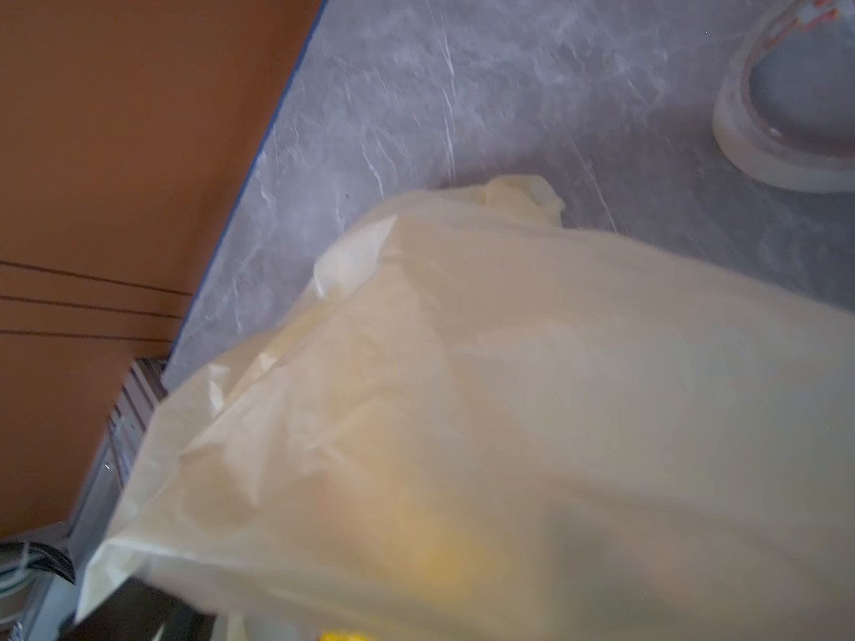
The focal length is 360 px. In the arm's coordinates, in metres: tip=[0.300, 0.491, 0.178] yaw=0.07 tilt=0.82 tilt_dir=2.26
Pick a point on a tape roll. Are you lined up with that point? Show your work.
Tape roll: pixel (802, 172)
Going straight down, the gripper lands at: (518, 433)
Error right in the picture ≈ 0.138 m
Error up in the picture ≈ 0.121 m
Picture right, in the arm's axes = (cos(yaw), sin(yaw)) = (cos(0.07), sin(0.07)) = (0.998, 0.070)
Picture up, in the arm's axes = (-sin(yaw), cos(yaw)) = (-0.070, 0.998)
Move = error right × picture right + error up × picture up = 0.138 × (0.998, 0.070) + 0.121 × (-0.070, 0.998) = (0.129, 0.130) m
New position = tip + move = (0.300, 0.491) + (0.129, 0.130) = (0.429, 0.621) m
Distance to move = √(0.129² + 0.130²) = 0.183 m
Lined up (within 0.02 m)? 0.183 ≥ 0.02, so no
